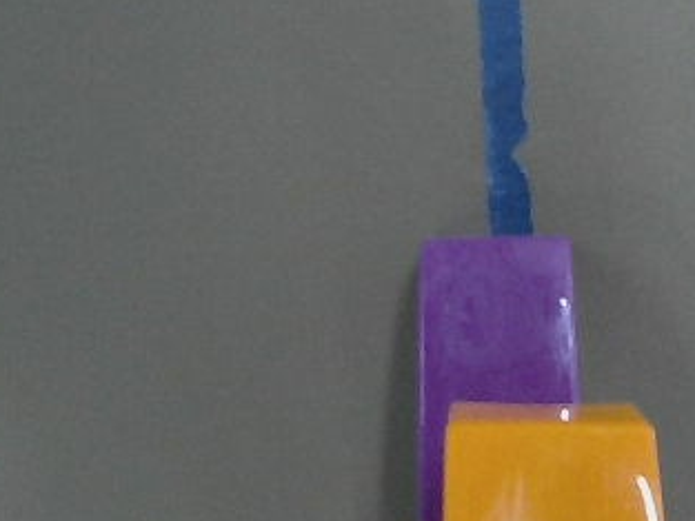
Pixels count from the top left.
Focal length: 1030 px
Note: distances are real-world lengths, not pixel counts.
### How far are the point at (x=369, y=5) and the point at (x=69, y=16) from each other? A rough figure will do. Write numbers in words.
three inches

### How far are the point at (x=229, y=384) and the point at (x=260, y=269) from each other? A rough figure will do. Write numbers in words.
one inch

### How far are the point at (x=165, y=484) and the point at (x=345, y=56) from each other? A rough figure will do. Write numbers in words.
four inches

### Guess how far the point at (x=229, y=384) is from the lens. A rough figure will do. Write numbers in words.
nine inches

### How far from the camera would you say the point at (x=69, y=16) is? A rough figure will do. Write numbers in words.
nine inches

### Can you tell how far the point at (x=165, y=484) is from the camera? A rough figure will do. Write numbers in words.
nine inches

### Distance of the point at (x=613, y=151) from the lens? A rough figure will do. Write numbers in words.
nine inches

